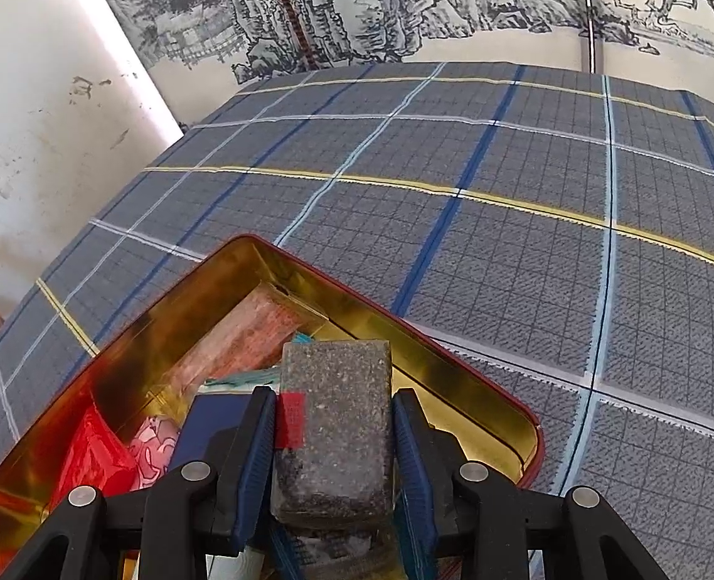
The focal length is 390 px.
**Question:** What's the distance from my viewpoint to the spot at <452, 201>?
(a) 24.8 cm
(b) 52.3 cm
(c) 110.3 cm
**Answer:** (a) 24.8 cm

**Question:** Estimate the distance that separates the spot at <578, 37> and the spot at <303, 539>.
(a) 22.7 cm
(b) 108.8 cm
(c) 64.5 cm
(d) 38.3 cm
**Answer:** (c) 64.5 cm

**Question:** please estimate depth for the spot at <396, 537>
(a) 16.8 cm
(b) 6.9 cm
(c) 26.0 cm
(d) 10.8 cm
**Answer:** (d) 10.8 cm

